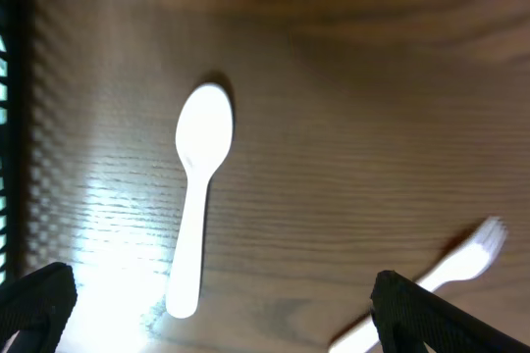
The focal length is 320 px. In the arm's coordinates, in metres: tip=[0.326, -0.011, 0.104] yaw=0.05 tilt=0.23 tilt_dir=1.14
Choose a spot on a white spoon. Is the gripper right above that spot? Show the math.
White spoon: at (205, 122)
Where the gripper would land: (202, 188)
Error right in the picture ≈ 0.002 m
Error up in the picture ≈ 0.043 m
Picture right, in the arm's axes = (cos(yaw), sin(yaw)) = (cos(0.05), sin(0.05)) = (0.999, 0.050)
Picture up, in the arm's axes = (-sin(yaw), cos(yaw)) = (-0.050, 0.999)
Move = error right * picture right + error up * picture up = 0.002 * (0.999, 0.050) + 0.043 * (-0.050, 0.999) = (0.000, 0.043) m
New position = tip + move = (0.326, -0.011) + (0.000, 0.043) = (0.326, 0.032) m
Length of the move = sqrt(0.000^2 + 0.043^2) = 0.043 m
Lined up (within 0.02 m)? 0.043 >= 0.02, so no
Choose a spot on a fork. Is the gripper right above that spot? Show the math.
Fork: at (469, 260)
Where the gripper would land: (202, 188)
Error right in the picture ≈ 0.193 m
Error up in the picture ≈ -0.056 m
Picture right, in the arm's axes = (cos(yaw), sin(yaw)) = (cos(0.05), sin(0.05)) = (0.999, 0.050)
Picture up, in the arm's axes = (-sin(yaw), cos(yaw)) = (-0.050, 0.999)
Move = error right * picture right + error up * picture up = 0.193 * (0.999, 0.050) + (-0.056) * (-0.050, 0.999) = (0.196, -0.046) m
New position = tip + move = (0.326, -0.011) + (0.196, -0.046) = (0.522, -0.057) m
Length of the move = sqrt(0.196^2 + (-0.046)^2) = 0.201 m
Lined up (within 0.02 m)? 0.201 >= 0.02, so no
